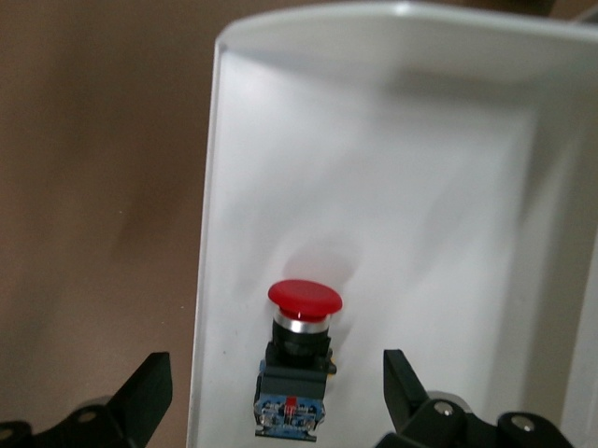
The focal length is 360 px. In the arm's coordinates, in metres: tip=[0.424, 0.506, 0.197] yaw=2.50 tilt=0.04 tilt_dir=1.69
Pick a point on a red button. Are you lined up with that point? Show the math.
Red button: at (306, 301)
Spot straight below the gripper: (278, 333)
Offset right in the image ≈ 0.014 m
Offset up in the image ≈ 0.018 m
Image right, in the arm's axes = (cos(yaw), sin(yaw)) = (cos(2.50), sin(2.50)) = (-0.801, 0.598)
Image up, in the arm's axes = (-sin(yaw), cos(yaw)) = (-0.598, -0.801)
Move = offset right · image right + offset up · image up = 0.014 · (-0.801, 0.598) + 0.018 · (-0.598, -0.801) = (-0.022, -0.006) m
Target = tip + move = (0.424, 0.506) + (-0.022, -0.006) = (0.402, 0.500) m
Distance to move = √((-0.022)² + (-0.006)²) = 0.023 m
Lined up (within 0.02 m)? 0.023 ≥ 0.02, so no
